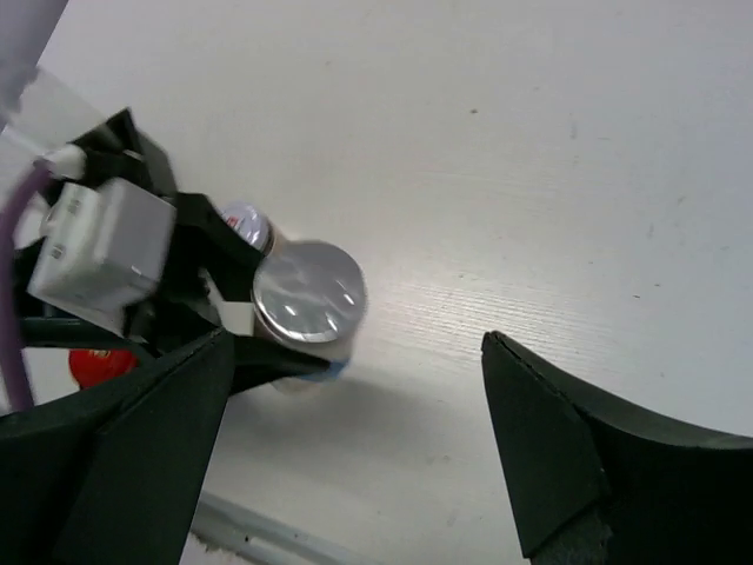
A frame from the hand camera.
Prompt: I'd like to know the width of the silver lid at (310, 288).
Response: 0.057 m

Prompt: Where along the depth axis is the silver lid at (310, 288), counting from the camera?
Response: 0.236 m

